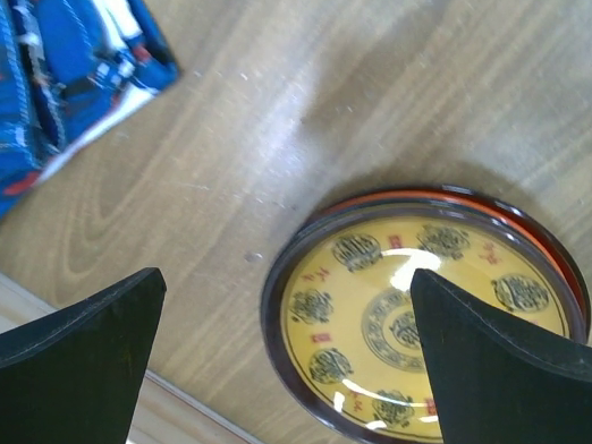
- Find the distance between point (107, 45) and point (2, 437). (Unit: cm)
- 18.8 cm
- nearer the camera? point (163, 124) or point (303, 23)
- Point (303, 23)
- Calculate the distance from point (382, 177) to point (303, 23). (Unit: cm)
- 8.1 cm
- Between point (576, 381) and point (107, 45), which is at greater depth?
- Point (107, 45)
